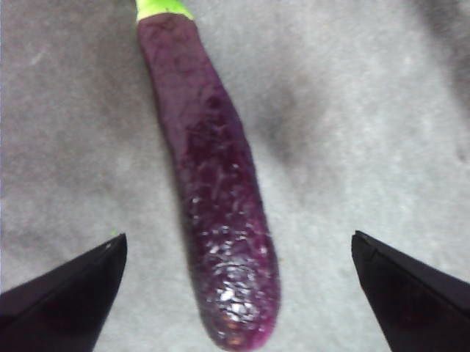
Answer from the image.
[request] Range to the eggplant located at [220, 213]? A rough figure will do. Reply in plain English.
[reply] Estimated at 14 centimeters.
